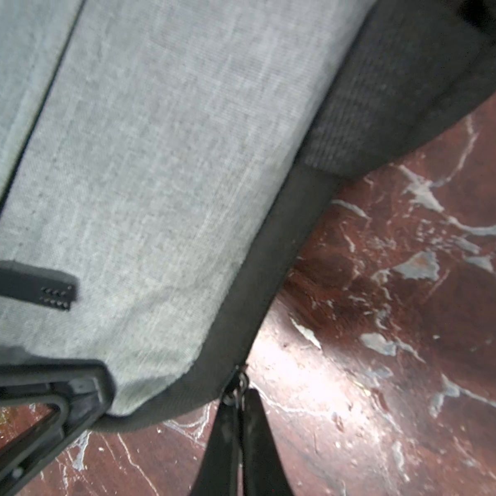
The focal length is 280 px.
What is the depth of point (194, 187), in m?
0.082
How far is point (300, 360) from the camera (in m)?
0.122
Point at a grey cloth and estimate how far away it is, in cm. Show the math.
Location: (189, 90)
Edges: (39, 117), (259, 225)
Apparent span = sqrt((259 - 39)^2 + (225 - 117)^2) = 245 px
Actual span: about 7.3 cm
Depth = focal length * actual span / apparent span = 280 * 7.3 / 245 = 8.3 cm
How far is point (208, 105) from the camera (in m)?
0.077
